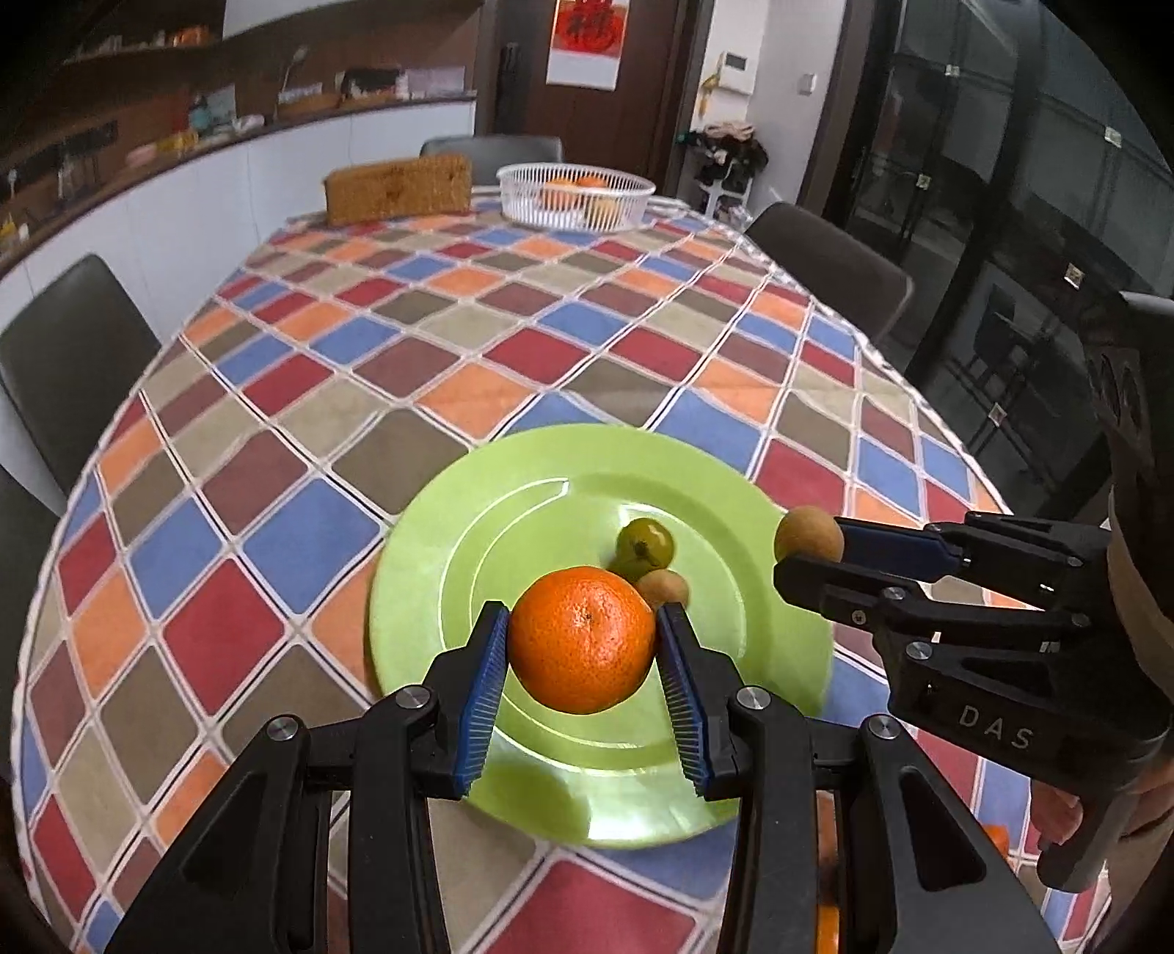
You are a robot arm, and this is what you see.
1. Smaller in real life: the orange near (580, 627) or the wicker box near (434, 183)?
the orange
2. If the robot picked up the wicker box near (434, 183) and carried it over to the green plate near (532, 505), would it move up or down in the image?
down
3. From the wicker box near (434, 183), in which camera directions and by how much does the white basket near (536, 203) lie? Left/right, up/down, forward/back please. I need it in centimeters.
17.4 cm right, then 7.3 cm down, then 0.7 cm back
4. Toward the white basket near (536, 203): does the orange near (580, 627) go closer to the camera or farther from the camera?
farther
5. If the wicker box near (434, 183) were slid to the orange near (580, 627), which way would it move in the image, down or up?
down
